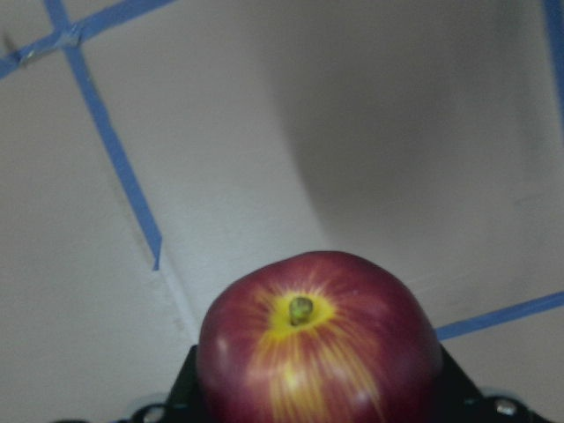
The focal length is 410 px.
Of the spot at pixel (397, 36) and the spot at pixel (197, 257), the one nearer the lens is the spot at pixel (397, 36).
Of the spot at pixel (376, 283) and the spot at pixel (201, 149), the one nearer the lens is the spot at pixel (376, 283).
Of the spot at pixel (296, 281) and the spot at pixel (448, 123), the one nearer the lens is the spot at pixel (296, 281).
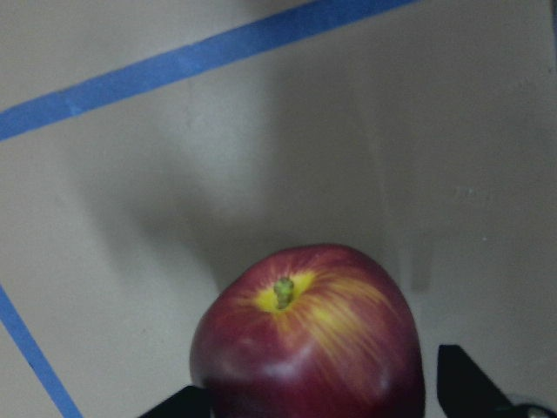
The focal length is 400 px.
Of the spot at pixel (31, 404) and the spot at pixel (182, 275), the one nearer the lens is the spot at pixel (182, 275).
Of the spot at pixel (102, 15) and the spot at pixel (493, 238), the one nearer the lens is the spot at pixel (102, 15).
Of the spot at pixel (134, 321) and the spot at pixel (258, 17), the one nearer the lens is the spot at pixel (258, 17).
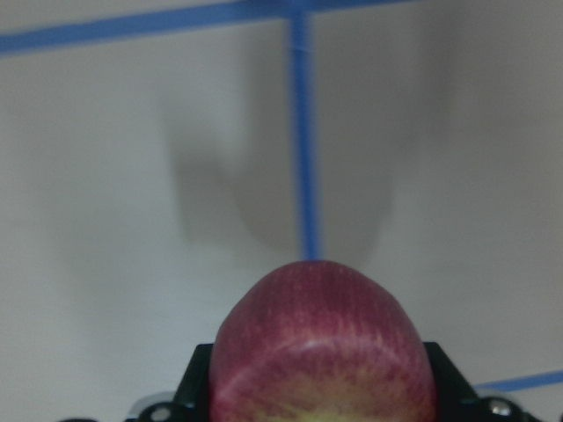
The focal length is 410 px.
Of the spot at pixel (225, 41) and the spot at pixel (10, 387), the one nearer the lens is the spot at pixel (225, 41).
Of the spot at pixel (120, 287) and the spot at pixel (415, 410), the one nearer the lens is the spot at pixel (415, 410).
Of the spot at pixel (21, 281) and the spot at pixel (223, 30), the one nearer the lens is the spot at pixel (223, 30).
